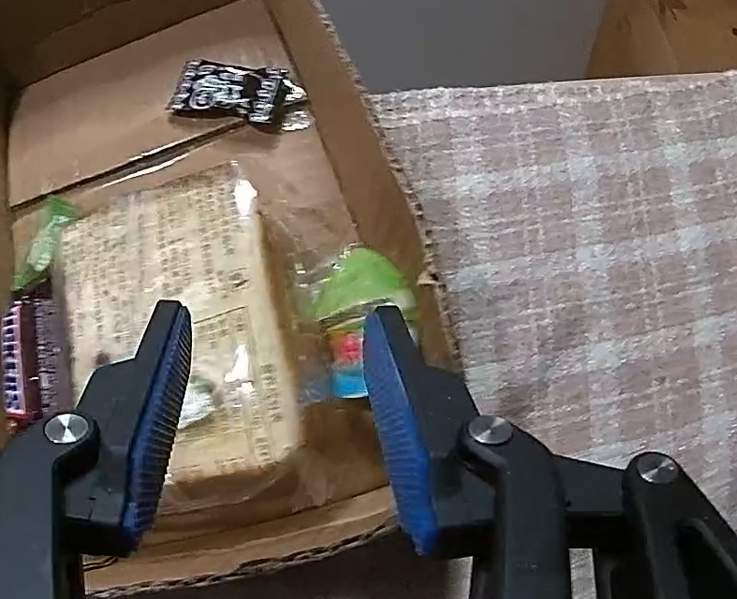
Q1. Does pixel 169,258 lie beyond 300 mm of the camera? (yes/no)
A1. No

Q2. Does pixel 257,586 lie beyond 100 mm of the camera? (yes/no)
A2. Yes

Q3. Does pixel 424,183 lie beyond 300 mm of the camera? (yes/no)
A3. No

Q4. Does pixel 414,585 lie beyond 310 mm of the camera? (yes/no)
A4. No

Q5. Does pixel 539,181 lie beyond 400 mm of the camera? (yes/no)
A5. No

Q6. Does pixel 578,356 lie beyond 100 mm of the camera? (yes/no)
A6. Yes

